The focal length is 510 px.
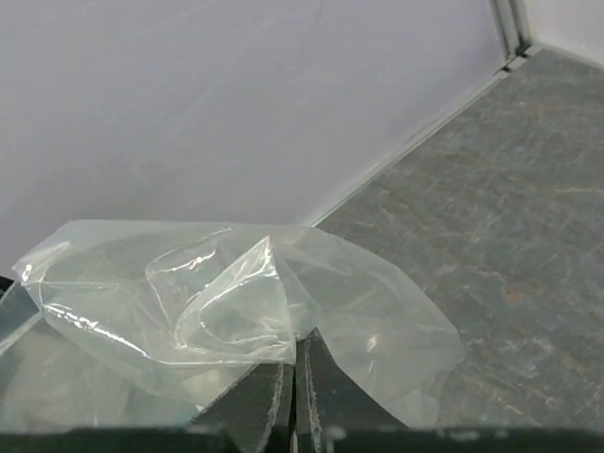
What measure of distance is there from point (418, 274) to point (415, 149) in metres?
0.200

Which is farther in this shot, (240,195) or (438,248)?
(240,195)

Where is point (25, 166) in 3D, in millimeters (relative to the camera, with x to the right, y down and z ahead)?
(-315, -68, 585)

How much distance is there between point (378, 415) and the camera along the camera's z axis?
0.080 metres

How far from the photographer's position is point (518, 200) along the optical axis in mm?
546

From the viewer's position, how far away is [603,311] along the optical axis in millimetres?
430

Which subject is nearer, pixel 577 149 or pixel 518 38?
pixel 577 149

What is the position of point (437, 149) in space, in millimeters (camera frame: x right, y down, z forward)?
(173, -97, 656)

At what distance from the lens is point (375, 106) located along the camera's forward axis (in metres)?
0.714

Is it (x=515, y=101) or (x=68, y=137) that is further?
(x=515, y=101)

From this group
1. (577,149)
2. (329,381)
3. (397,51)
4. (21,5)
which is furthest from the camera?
(397,51)

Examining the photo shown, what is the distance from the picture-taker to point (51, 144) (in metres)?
0.583

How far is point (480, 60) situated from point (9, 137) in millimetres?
617

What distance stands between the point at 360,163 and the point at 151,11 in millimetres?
347

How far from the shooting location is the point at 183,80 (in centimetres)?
60.1

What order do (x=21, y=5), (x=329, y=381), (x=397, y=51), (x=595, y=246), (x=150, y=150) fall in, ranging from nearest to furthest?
(x=329, y=381) < (x=595, y=246) < (x=21, y=5) < (x=150, y=150) < (x=397, y=51)

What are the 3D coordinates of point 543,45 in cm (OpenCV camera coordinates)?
(32.1, -24.0, 69.0)

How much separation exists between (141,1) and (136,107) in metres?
0.113

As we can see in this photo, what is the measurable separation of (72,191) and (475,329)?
1.594 ft

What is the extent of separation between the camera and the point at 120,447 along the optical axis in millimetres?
32

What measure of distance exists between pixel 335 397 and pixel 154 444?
59mm

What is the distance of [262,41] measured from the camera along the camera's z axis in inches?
24.07

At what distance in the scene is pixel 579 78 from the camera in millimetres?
610
